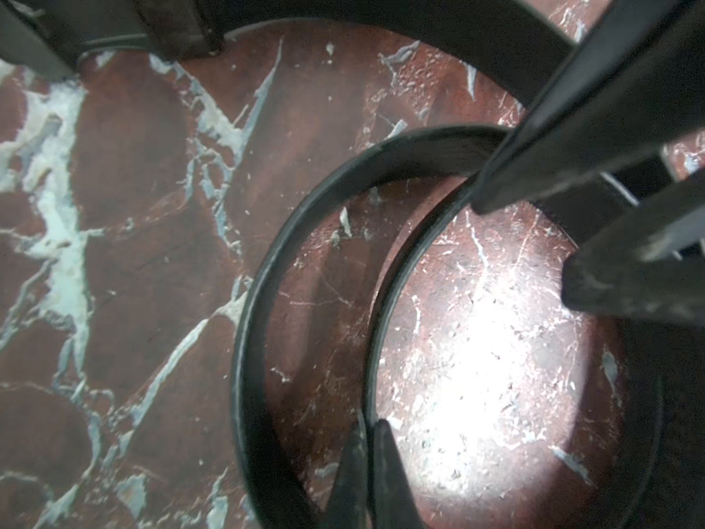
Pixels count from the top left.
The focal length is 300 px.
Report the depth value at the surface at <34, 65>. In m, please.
about 0.119 m
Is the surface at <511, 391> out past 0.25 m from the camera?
no
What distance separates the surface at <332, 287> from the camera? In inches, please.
about 5.1 in
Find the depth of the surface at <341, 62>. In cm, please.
about 13.9 cm
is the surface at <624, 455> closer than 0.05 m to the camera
no
